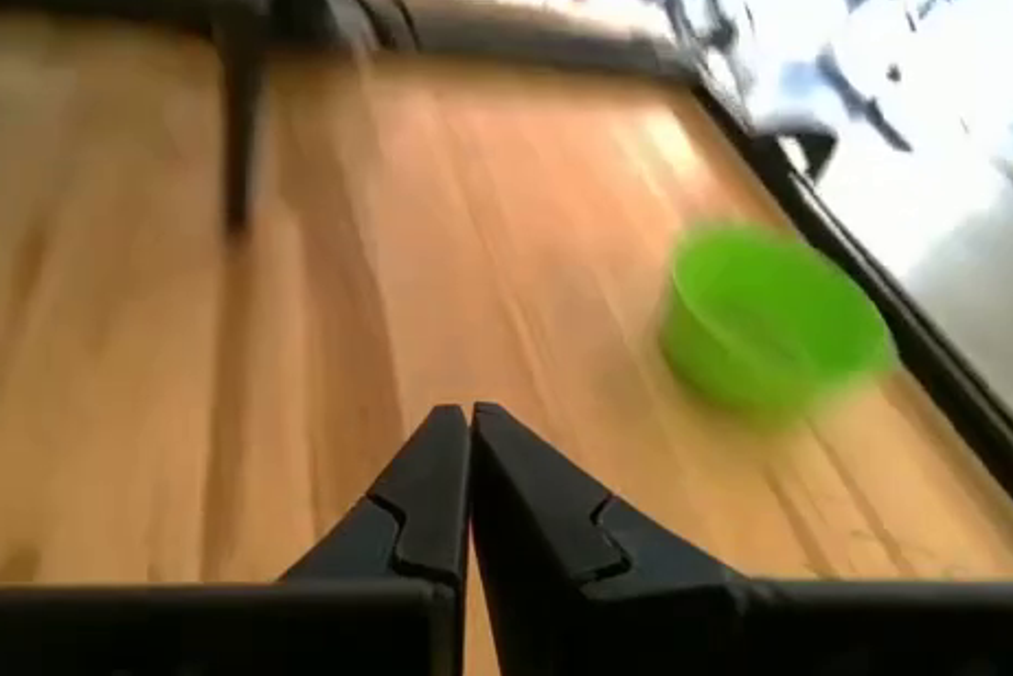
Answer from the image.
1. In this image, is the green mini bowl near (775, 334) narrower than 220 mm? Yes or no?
Yes
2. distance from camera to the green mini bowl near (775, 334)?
About 16.7 in
